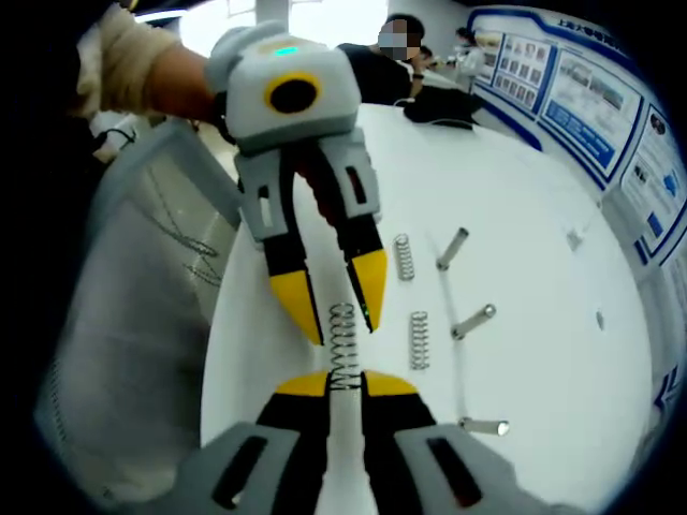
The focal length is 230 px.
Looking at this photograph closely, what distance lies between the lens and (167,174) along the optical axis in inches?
58.19

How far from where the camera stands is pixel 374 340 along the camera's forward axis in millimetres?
191

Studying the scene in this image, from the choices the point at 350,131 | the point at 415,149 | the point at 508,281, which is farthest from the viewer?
the point at 415,149

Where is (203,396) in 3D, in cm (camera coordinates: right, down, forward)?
(-12.9, 11.8, 14.8)

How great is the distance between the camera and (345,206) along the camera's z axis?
126 millimetres

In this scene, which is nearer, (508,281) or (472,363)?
(472,363)

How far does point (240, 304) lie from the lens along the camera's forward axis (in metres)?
0.202

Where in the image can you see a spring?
(341, 338)

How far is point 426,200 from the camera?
0.992 feet

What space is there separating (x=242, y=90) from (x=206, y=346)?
11.87 inches

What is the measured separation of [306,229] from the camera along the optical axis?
25.8 centimetres

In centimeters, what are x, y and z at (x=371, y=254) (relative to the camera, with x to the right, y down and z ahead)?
(1.4, -0.6, 12.8)

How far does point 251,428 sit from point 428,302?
7.83 inches

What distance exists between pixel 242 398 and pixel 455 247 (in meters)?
0.242

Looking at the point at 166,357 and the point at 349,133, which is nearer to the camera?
the point at 349,133

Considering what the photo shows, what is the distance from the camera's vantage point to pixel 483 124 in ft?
8.181

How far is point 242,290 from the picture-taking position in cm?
21.0

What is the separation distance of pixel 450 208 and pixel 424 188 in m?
0.052
